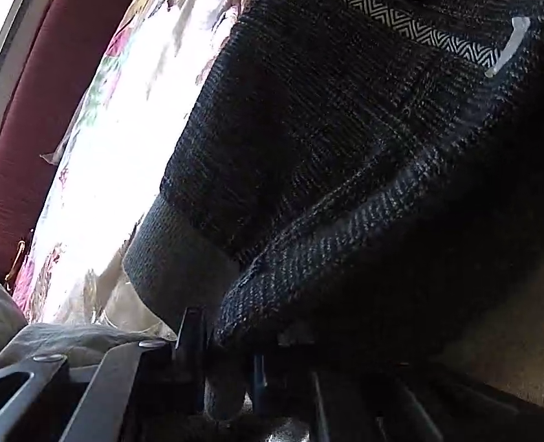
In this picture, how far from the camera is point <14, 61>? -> Around 1993 mm
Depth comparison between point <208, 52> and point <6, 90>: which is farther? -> Point <6, 90>
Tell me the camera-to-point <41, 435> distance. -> Around 69 mm
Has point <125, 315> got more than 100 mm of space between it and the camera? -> Yep
